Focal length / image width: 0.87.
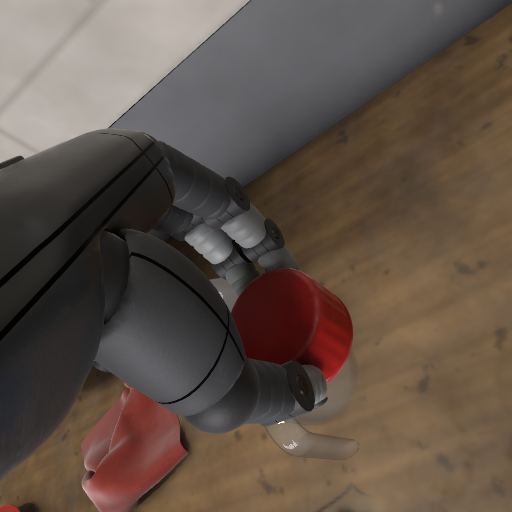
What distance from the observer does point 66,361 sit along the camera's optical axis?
0.063 meters

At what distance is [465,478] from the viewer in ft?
1.176

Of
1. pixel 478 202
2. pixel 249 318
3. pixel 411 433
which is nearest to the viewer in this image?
pixel 249 318

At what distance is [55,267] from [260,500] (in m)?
0.467

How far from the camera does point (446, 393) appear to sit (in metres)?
0.391

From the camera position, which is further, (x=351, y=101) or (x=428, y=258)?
(x=351, y=101)

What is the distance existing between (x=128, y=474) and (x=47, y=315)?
1.837 ft

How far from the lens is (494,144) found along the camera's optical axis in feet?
1.493

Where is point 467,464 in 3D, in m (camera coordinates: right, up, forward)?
(0.170, -0.168, 0.361)

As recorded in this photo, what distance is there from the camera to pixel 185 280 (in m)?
0.082

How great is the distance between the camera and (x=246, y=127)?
589 mm

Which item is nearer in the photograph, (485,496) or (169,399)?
(169,399)

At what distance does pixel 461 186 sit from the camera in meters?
0.459

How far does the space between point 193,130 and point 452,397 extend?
1.391 feet

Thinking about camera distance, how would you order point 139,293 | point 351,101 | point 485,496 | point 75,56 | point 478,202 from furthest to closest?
point 351,101
point 75,56
point 478,202
point 485,496
point 139,293

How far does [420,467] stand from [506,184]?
273mm

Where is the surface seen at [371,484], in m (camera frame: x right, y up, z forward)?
(0.103, -0.203, 0.399)

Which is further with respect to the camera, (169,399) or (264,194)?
(264,194)

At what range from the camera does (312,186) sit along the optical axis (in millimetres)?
585

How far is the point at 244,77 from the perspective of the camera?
1.741ft

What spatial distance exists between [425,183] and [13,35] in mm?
453

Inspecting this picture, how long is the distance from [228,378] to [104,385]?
0.660m

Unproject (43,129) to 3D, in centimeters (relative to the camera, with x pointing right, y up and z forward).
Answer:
(-25.7, 15.3, 54.3)
